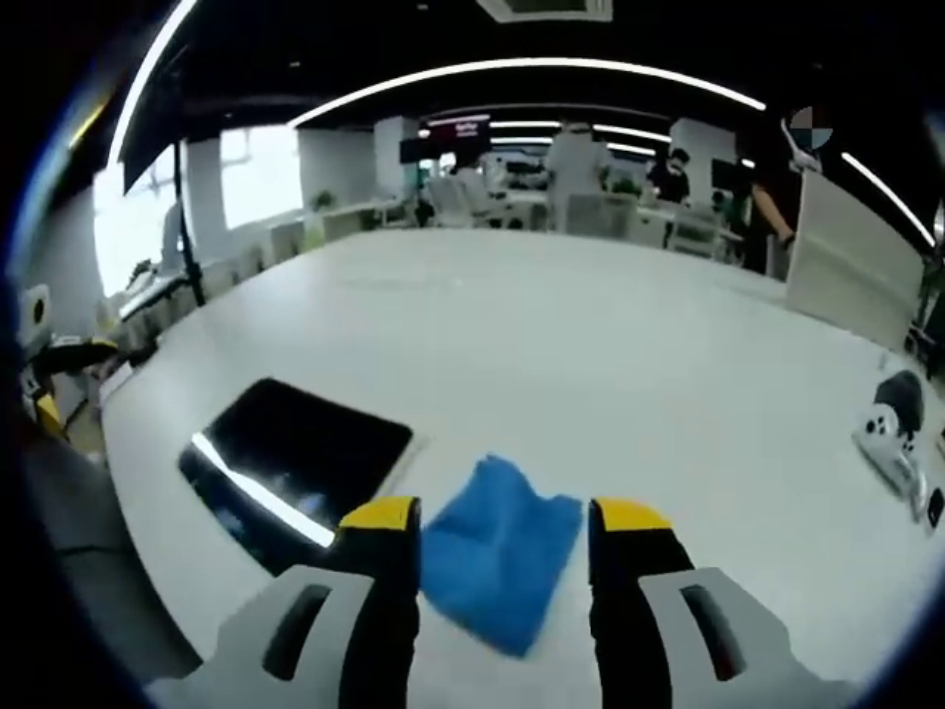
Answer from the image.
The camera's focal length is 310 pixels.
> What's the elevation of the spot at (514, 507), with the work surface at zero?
Its height is 2.1 centimeters.
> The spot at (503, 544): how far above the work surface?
Its height is 1.6 centimeters.
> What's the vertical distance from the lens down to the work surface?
It's 17.9 centimeters up.
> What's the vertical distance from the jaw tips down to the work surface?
The tips are 6.3 centimeters up.
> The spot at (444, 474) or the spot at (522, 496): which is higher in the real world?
The spot at (522, 496) is higher.
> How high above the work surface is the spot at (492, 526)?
Its height is 1.7 centimeters.
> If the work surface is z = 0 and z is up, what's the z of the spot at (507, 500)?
It's 2.2 centimeters up.
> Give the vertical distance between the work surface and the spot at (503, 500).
Its height is 2.2 centimeters.
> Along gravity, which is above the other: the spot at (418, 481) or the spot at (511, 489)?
The spot at (511, 489) is higher.
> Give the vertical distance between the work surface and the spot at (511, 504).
Its height is 2.1 centimeters.
